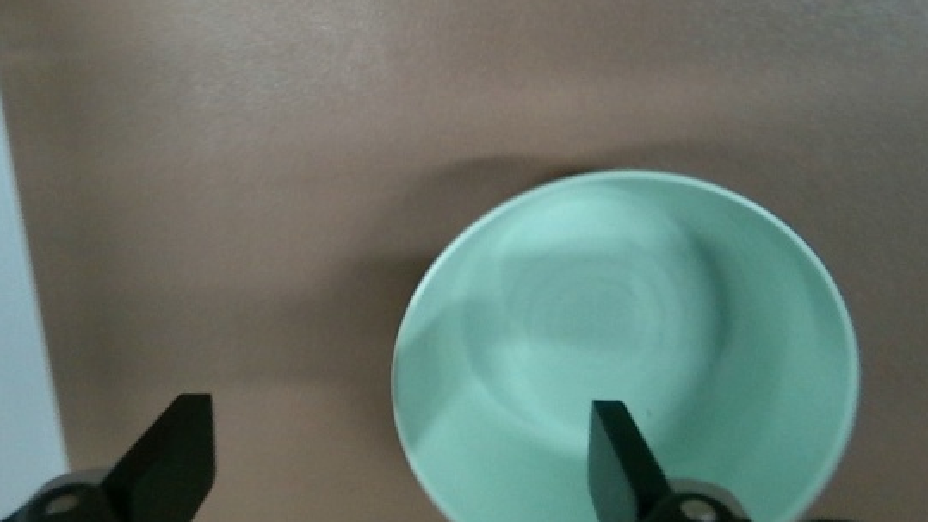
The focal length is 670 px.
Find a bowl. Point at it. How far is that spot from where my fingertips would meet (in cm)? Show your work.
Where the fingertips would meet: pixel (402, 439), depth: about 16.4 cm
Bowl: pixel (648, 290), depth: about 21.0 cm
Forward = object depth - fingertip depth = 21.0 - 16.4 = 4.6 cm
Right of the fingertips: about 7.5 cm
Down from the fingertips: about -3.0 cm
Total distance = sqrt(forward^2 + right^2 + down^2) = sqrt(4.6^2 + 7.5^2 + (-3.0)^2) = 9.3 cm
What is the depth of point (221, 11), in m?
0.204
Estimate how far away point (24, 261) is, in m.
0.227
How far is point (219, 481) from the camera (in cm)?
24.3
